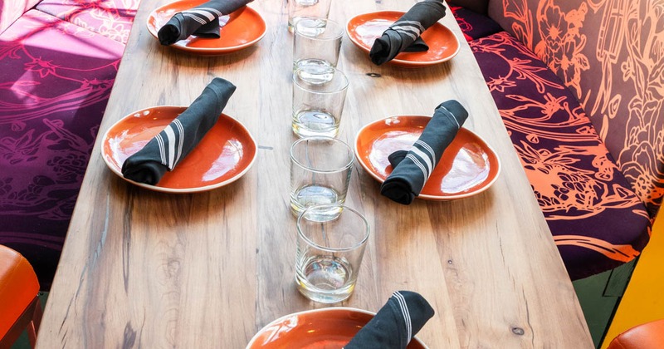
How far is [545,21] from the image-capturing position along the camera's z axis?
2.15 metres

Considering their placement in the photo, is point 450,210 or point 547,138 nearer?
point 450,210

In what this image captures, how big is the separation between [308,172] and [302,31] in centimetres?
65

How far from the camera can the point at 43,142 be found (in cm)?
165

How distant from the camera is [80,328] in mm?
820

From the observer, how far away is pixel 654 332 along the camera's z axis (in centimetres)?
116

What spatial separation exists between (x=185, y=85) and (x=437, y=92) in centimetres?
52

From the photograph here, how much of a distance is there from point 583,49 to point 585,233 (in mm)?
649

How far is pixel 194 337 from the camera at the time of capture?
82 centimetres

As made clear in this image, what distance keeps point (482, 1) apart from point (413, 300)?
191 centimetres

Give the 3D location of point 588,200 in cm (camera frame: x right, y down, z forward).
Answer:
(62, 6, 164)

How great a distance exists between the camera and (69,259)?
36.1 inches

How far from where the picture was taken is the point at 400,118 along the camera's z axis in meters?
1.27

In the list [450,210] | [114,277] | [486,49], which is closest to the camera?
[114,277]

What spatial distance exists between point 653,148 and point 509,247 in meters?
0.80

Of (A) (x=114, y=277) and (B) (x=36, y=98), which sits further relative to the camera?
(B) (x=36, y=98)

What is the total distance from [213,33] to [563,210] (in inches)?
35.7

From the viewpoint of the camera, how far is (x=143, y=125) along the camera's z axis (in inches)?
47.1

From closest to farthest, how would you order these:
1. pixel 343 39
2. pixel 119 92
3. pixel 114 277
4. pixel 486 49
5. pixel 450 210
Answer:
pixel 114 277
pixel 450 210
pixel 119 92
pixel 343 39
pixel 486 49

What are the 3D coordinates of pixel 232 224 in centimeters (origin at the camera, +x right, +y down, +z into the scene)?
(-15, 7, 101)

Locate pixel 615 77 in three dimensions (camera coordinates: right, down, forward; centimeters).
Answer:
(75, -25, 179)

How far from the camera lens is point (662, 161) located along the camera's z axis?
5.23 feet

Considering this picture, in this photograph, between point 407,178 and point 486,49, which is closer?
point 407,178
